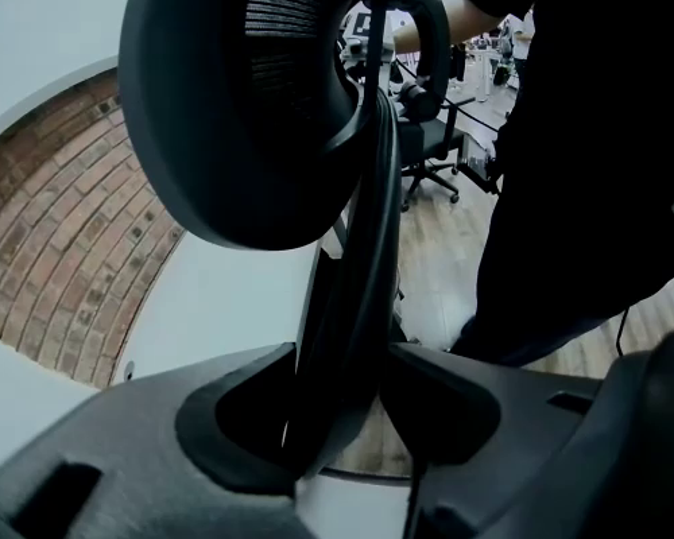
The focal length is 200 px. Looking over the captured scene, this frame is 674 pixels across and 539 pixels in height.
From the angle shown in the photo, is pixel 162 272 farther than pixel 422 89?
Yes

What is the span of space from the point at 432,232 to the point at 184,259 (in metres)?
1.371

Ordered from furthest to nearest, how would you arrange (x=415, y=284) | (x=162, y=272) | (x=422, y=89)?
(x=415, y=284) > (x=162, y=272) > (x=422, y=89)

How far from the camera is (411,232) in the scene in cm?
133.6

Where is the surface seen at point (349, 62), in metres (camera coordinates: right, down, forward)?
(0.023, -0.377, 0.262)

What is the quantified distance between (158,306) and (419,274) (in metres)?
1.230

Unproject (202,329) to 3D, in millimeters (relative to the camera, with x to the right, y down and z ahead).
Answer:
(-307, 145, 420)

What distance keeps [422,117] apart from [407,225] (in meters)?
1.166

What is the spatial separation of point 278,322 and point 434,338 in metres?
0.871

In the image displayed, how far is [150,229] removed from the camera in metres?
0.583

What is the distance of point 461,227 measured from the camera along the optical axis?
4.026 feet

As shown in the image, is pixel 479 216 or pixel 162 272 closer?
pixel 162 272

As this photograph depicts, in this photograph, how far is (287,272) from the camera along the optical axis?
1.442 ft

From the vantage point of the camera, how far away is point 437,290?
1.080m

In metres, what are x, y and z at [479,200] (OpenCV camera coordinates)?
(1.073, -0.499, 1.286)

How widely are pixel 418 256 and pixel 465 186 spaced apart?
2.616 ft

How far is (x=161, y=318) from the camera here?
48.4 centimetres

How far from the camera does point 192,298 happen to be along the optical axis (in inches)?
19.25

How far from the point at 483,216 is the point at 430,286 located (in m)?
0.678

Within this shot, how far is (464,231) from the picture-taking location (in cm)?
120.5

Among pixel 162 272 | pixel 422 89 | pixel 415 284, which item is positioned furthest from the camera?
pixel 415 284

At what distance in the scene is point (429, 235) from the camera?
1279mm
